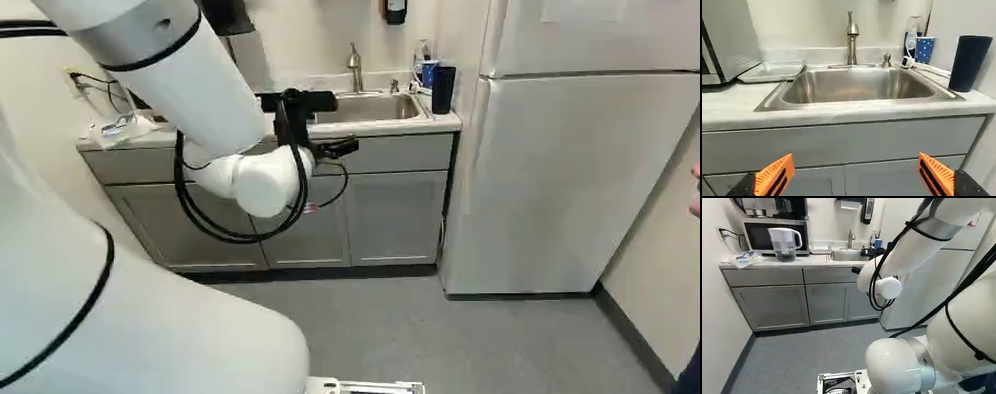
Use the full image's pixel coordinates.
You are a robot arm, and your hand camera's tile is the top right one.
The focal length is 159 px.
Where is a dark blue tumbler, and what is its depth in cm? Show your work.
Pixel: (969, 64)
Edges: (963, 91), (976, 36)
Size in the image = sqrt((976 - 963)**2 + (91 - 36)**2) = 57 px
Physical size ~ 16.9 cm
Depth = focal length * physical size / size in the image = 159 * 16.9 / 57 = 47.1 cm
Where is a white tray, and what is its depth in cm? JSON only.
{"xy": [771, 70], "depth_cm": 77.9}
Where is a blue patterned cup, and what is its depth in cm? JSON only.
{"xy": [924, 50], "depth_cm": 79.6}
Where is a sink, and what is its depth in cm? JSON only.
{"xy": [857, 86], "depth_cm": 87.2}
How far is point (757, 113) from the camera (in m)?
0.425
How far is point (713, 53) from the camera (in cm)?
50.8
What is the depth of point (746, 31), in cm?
71.1
